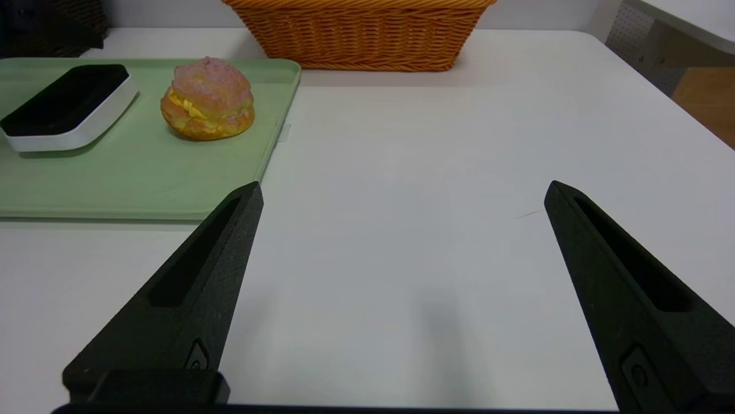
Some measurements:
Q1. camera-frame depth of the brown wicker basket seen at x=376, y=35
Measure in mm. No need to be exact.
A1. 409mm.

